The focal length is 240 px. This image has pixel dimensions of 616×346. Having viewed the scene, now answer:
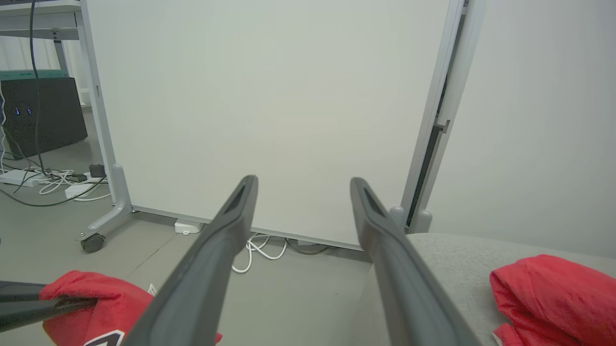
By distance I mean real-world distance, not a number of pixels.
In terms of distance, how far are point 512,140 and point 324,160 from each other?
47.0 centimetres

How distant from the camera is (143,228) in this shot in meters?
0.87

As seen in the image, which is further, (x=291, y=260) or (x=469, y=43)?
(x=291, y=260)

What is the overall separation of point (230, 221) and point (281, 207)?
687 mm

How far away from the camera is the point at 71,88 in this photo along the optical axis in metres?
1.61

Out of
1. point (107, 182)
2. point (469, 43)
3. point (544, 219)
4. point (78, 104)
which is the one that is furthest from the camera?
point (78, 104)

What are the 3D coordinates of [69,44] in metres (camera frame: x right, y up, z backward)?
(-1.876, 1.017, -1.764)

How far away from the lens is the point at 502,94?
0.53 m

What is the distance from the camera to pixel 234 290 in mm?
657

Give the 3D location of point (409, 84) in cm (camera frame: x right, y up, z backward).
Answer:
(25.0, 21.0, -55.9)

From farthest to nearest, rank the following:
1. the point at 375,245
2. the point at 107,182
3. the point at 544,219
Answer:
1. the point at 107,182
2. the point at 544,219
3. the point at 375,245

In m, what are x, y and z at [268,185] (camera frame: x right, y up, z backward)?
(-0.114, -0.044, -0.734)

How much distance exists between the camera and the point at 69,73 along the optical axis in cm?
173.6

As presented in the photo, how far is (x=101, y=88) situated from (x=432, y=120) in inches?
38.41

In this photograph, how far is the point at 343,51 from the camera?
1.833ft

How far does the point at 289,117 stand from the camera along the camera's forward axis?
643 mm

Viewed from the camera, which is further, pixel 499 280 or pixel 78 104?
pixel 78 104

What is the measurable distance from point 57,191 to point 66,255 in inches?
21.58

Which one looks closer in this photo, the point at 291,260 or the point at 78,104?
the point at 291,260

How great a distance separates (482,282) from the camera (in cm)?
28.4

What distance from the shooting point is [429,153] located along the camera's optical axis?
621 millimetres

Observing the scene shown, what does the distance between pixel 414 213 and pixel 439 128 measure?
255 millimetres

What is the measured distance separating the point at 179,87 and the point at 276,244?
23.37 inches
